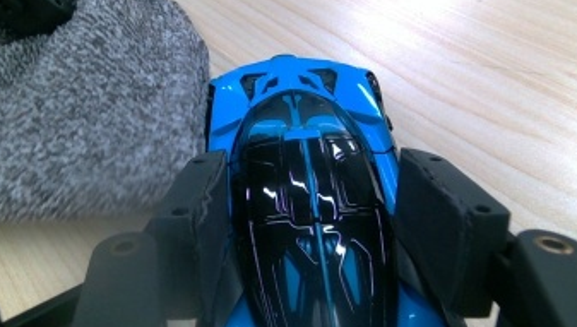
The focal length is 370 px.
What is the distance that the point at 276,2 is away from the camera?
0.215 m

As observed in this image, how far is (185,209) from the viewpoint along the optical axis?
0.069m

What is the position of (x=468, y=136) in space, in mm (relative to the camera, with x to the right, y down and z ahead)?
(74, -11, 155)

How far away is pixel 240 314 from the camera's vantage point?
3.00 inches

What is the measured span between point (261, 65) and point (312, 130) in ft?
0.215

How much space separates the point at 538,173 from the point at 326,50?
108 millimetres

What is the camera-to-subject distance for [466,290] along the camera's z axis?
0.229ft

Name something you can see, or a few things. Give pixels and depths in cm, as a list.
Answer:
- blue toy car [307,209]: 8.4 cm

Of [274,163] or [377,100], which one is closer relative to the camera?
[274,163]

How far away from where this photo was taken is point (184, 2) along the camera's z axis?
0.713 feet

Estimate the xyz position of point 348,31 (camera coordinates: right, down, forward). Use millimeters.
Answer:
(32, -70, 198)

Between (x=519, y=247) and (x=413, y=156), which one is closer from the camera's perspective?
(x=519, y=247)

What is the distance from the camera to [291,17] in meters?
0.206

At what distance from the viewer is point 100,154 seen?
0.117 meters

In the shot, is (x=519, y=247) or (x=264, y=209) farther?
(x=264, y=209)

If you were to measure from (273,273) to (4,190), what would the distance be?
90 millimetres

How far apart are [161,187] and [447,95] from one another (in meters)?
0.129

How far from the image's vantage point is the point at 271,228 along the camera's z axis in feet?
0.272
